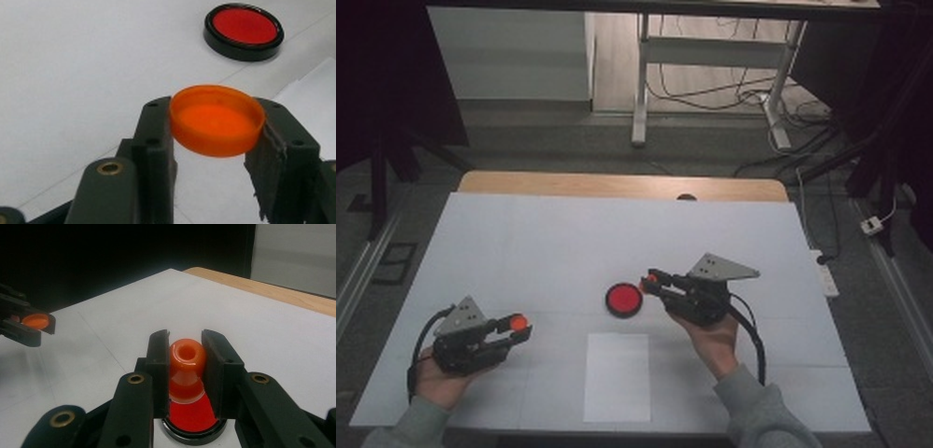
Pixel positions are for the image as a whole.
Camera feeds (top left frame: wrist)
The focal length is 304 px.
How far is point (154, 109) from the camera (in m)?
0.106
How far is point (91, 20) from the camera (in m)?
0.258
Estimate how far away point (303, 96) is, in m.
0.231
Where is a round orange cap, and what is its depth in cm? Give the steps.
Position in the image: (216, 118)
Edges: (171, 121), (265, 121)
Span in pixels = 265 - 171 = 94 px
True span: about 3.2 cm
Depth = focal length * true span / span in pixels = 304 * 3.2 / 94 = 10.3 cm
